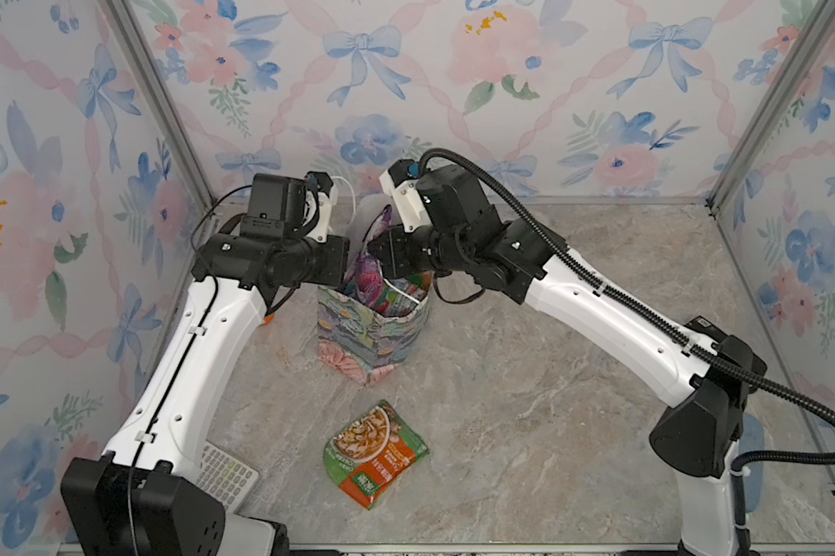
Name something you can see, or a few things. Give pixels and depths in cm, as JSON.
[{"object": "orange green noodle packet", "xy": [371, 451], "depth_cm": 86.2}, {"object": "white calculator", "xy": [223, 476], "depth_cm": 83.4}]
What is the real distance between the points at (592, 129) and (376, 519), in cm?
85.4
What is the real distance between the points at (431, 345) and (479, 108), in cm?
48.8
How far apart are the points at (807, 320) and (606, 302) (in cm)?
69.5
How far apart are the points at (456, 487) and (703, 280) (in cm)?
66.0
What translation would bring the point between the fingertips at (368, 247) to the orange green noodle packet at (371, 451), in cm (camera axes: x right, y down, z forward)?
-0.9, 32.8, 10.3
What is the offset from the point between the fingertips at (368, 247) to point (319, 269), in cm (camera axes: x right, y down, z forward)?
-5.5, 3.0, -7.1
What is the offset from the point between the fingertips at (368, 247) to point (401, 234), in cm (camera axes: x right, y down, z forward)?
5.2, -1.5, -9.0
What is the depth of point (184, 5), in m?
0.92
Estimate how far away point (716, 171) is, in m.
1.21
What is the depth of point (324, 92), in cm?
105.9
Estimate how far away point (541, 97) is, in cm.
107.2
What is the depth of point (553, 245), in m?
0.56
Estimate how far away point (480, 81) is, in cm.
104.2
